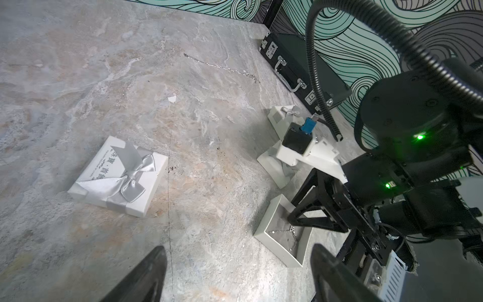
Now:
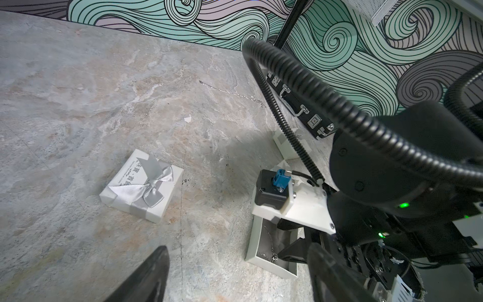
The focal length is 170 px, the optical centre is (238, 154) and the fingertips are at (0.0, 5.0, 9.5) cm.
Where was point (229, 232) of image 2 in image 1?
[222, 221]
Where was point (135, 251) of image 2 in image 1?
[118, 249]
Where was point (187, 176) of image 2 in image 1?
[174, 163]
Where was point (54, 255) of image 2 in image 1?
[22, 261]
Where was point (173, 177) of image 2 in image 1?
[155, 166]
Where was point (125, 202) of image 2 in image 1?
[100, 198]
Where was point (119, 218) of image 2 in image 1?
[97, 214]
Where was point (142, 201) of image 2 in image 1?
[119, 196]
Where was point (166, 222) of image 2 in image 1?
[152, 215]
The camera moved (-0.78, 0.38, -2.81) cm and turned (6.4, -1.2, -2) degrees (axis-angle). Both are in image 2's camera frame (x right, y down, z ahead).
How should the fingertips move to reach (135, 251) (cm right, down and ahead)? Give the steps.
Same point in image 1: (118, 249)
Lens distortion: small
Corrected for the turn = (118, 249) rotated by (-6.4, 1.2, 2) degrees = (111, 269)
Shift in x = 111 - 135 = -24 px
Pixels from centre = 111 - 238 = -127 px
Depth = (focal length * move right - pixels from centre * move ahead) / shift = (170 * (-0.78) - (-127) * (-2.81)) / (-24) = (-132.6 - 356.87) / (-24) = -489.47 / (-24) = 20.4 cm
Right of the camera ~ -12.4 cm
Down from the camera ~ 10.9 cm
From the fingertips = (right, down, depth) - fingertips = (-12.4, 10.9, 20.4) - (0.0, 5.0, 9.5) = (-12.4, 5.9, 10.9) cm
Would the fingertips close on that exact spot? no
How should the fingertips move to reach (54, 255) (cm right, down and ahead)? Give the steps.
Same point in image 1: (22, 261)
Lens distortion: small
Corrected for the turn = (22, 261) rotated by (-6.4, 1.2, 2) degrees = (11, 278)
Shift in x = 11 - 54 = -43 px
Pixels from centre = 11 - 238 = -227 px
Depth = (focal length * move right - pixels from centre * move ahead) / shift = (170 * (-0.78) - (-227) * (-2.81)) / (-43) = (-132.6 - 637.87) / (-43) = -770.47 / (-43) = 17.9 cm
Right of the camera ~ -19.5 cm
Down from the camera ~ 10.0 cm
From the fingertips = (right, down, depth) - fingertips = (-19.5, 10.0, 17.9) - (0.0, 5.0, 9.5) = (-19.5, 5.0, 8.4) cm
Would the fingertips close on that exact spot? no
